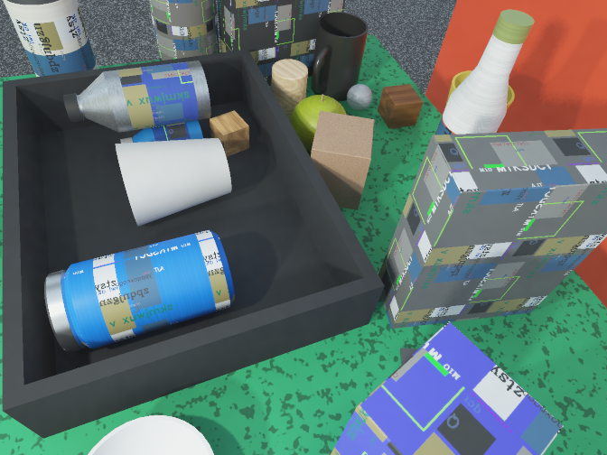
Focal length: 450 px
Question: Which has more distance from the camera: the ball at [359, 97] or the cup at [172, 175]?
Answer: the ball

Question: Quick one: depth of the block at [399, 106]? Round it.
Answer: roughly 62cm

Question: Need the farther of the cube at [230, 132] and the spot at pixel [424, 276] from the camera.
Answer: the cube at [230, 132]

